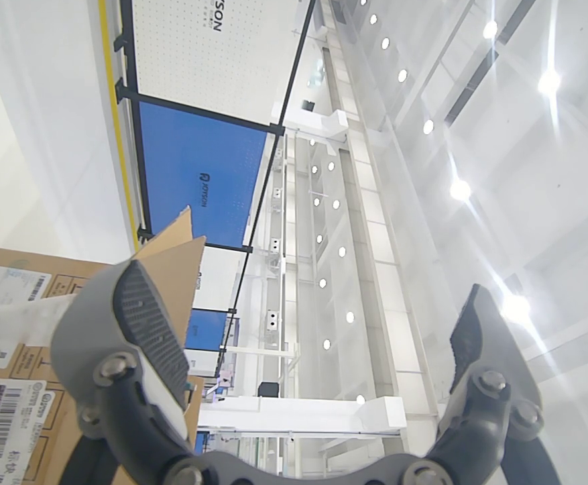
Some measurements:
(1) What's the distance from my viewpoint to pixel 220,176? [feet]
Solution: Depth: 9.2 feet.
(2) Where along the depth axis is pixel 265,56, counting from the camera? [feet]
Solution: 7.0 feet or so.
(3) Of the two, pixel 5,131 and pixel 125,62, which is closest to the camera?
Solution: I'd say pixel 5,131.
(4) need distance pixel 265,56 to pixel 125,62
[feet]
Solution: The distance is about 3.1 feet.
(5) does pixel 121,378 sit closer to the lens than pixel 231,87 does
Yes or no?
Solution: Yes
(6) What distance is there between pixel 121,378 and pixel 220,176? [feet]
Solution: About 9.4 feet.
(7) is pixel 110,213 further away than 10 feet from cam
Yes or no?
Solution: No
